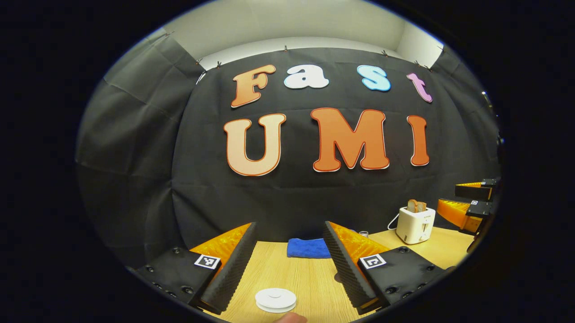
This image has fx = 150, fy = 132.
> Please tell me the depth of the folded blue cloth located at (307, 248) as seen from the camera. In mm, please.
The camera is 506 millimeters from the folded blue cloth located at (307, 248).
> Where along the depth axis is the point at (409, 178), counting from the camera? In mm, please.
I'd estimate 525 millimeters.
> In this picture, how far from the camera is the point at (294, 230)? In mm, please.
618 millimeters from the camera.
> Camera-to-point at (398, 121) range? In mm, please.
It's about 550 millimeters away.
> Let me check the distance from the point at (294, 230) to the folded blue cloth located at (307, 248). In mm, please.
About 132 millimeters, straight-line.
